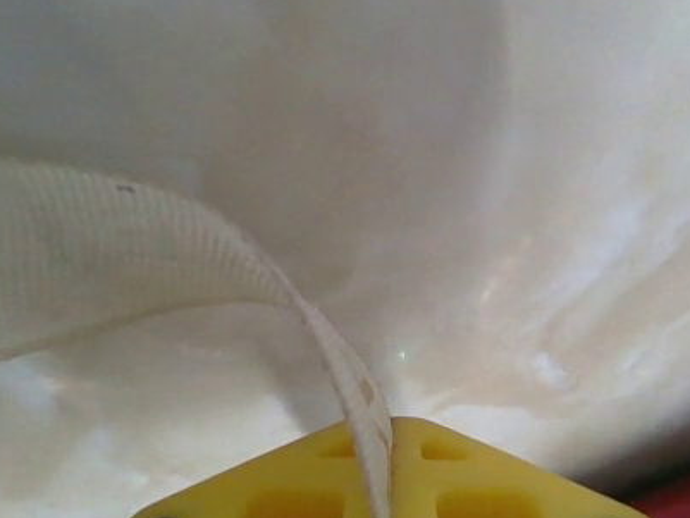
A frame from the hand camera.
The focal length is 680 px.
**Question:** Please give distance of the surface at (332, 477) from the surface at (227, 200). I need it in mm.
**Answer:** Roughly 32 mm

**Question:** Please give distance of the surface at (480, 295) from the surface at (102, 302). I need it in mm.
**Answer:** Roughly 52 mm

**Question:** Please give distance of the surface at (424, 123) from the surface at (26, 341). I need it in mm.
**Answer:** Roughly 51 mm

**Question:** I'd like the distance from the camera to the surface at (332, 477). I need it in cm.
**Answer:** Roughly 7.5 cm

